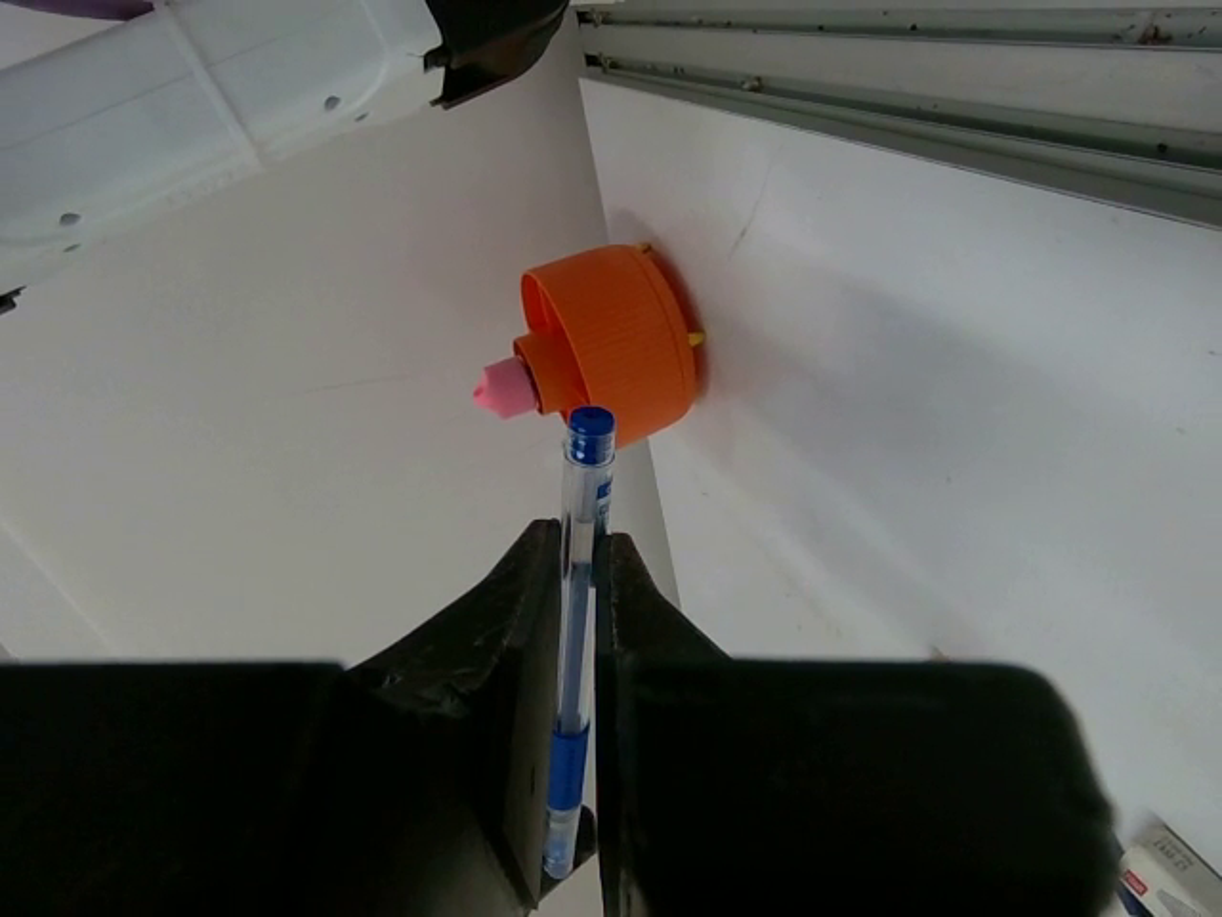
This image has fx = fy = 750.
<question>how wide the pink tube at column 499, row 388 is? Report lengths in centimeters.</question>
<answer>4.2 centimeters</answer>
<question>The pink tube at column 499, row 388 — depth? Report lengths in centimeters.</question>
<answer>54.3 centimeters</answer>
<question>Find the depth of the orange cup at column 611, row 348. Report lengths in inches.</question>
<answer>20.0 inches</answer>
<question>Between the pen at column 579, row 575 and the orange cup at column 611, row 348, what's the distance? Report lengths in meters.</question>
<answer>0.376 meters</answer>
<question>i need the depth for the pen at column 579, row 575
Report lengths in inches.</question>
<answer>5.8 inches</answer>
